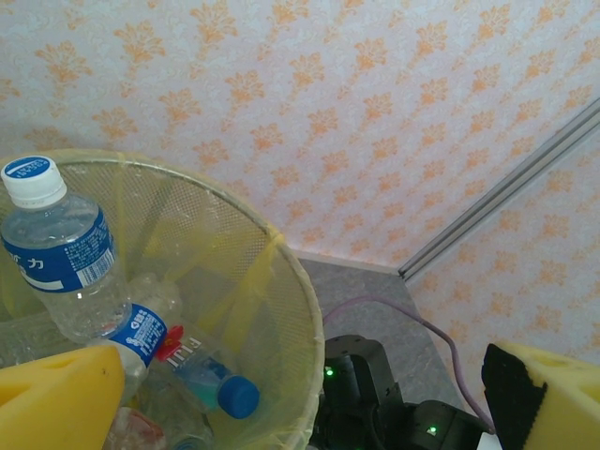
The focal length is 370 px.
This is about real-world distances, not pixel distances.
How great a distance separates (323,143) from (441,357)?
607 mm

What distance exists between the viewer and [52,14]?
1.333ft

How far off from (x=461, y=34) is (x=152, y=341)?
22.79 inches

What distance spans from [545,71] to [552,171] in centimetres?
23.4

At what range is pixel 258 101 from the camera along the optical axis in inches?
21.50

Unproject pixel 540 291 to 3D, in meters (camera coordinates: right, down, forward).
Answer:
(0.500, 0.133, 0.746)

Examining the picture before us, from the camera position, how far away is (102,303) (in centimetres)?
29.7

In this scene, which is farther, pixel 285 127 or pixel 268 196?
pixel 268 196

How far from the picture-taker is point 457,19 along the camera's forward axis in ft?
1.705

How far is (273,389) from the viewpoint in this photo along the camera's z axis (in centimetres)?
30.6

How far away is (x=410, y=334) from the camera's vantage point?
2.697 feet

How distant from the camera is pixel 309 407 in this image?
0.790 ft

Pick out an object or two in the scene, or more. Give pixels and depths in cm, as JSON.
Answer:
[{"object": "white cap", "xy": [36, 186], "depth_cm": 22.5}]

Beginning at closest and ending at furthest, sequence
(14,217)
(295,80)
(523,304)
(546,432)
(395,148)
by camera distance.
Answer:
(546,432) < (14,217) < (295,80) < (395,148) < (523,304)

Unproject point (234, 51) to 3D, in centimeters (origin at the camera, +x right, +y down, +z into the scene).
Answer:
(-8.0, -23.0, 48.3)

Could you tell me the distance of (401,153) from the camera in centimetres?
69.5

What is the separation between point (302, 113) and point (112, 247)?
0.383m

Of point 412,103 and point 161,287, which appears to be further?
point 412,103
